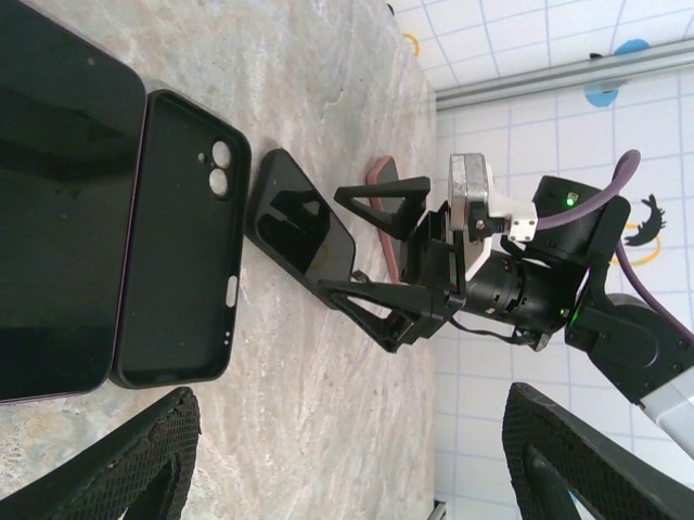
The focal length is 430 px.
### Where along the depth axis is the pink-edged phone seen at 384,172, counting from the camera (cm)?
48.0 centimeters.

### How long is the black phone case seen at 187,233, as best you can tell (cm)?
15.0 centimeters.

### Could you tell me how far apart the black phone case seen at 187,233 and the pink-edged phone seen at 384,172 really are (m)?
I'd say 0.293 meters.

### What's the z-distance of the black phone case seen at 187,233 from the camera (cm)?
Roughly 23.2 centimeters from the viewpoint.

